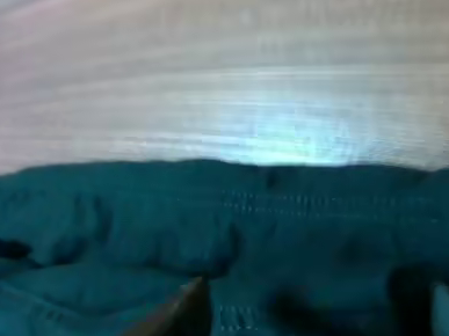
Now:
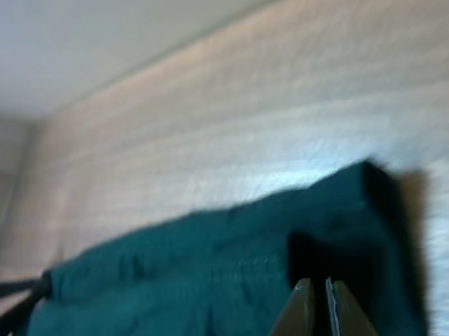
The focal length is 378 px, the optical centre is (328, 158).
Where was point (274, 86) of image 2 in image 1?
[232, 36]
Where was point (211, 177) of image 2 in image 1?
[145, 139]
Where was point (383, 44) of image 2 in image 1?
[377, 4]
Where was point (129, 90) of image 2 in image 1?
[48, 13]
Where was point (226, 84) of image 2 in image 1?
[172, 24]
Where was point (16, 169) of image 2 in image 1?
out of view
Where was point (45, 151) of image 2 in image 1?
out of view
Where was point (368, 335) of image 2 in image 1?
on the gripper
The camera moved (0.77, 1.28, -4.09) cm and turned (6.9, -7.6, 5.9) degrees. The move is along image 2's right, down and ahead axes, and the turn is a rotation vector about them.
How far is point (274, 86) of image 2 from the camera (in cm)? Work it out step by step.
Match in image 1: (232, 36)
Lens distortion: small
Corrected for the turn = (232, 36) rotated by (-6.9, 7.6, -5.9) degrees = (277, 94)
Disparity in y = 94 - 86 = 8 px, too small to triangulate
Depth by eye ≈ 26.9 cm
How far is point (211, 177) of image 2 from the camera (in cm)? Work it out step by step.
Match in image 1: (145, 139)
Lens distortion: small
Corrected for the turn = (145, 139) rotated by (-6.9, 7.6, -5.9) degrees = (204, 200)
Disparity in y = 200 - 177 = 23 px
Pixels from centre = 200 - 158 = 42 px
Depth = (focal length × move down - pixels from centre × move ahead) / disparity = (378 × 1.28 - 42 × (-4.09)) / 23 = (483.84 - (-171.78)) / 23 = 655.62 / 23 = 28.5 cm
